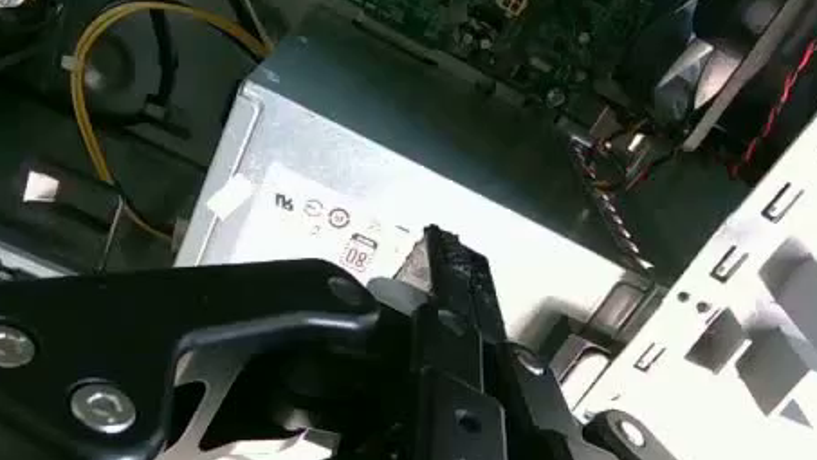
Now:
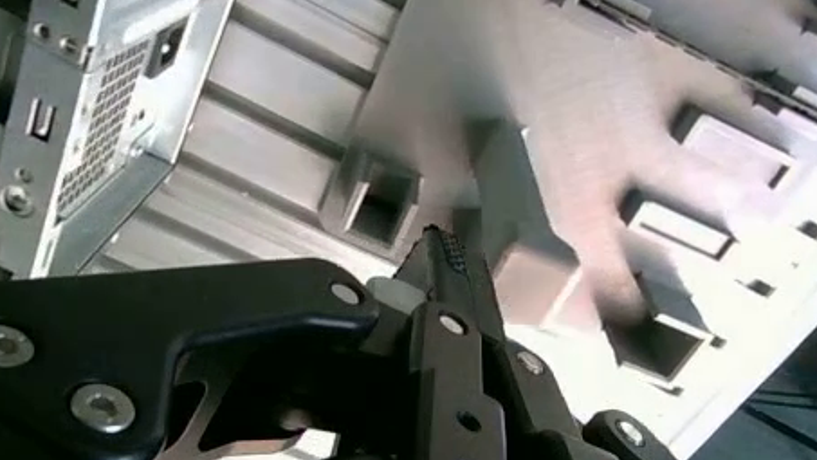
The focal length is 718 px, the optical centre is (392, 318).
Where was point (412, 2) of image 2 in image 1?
hidden
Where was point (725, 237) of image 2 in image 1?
out of view
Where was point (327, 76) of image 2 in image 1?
hidden
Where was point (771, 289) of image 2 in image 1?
out of view
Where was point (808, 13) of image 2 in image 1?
out of view
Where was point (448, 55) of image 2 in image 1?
hidden
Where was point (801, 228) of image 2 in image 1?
out of view
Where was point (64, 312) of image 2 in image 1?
on the gripper
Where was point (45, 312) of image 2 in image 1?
on the gripper
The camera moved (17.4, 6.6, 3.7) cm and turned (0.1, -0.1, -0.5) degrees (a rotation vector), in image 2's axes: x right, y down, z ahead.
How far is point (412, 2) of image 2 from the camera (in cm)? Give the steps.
Same point in image 1: hidden, so can't triangulate
Depth ≈ 31.9 cm
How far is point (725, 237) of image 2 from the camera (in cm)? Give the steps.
Same point in image 1: out of view, so can't triangulate
Depth ≈ 36.0 cm
